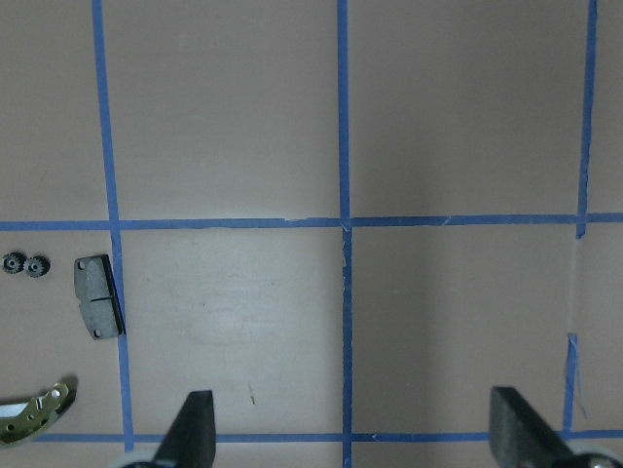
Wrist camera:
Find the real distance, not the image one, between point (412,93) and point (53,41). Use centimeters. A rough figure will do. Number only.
36
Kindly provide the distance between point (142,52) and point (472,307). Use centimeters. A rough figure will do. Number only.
42
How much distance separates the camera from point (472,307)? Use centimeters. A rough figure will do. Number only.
48
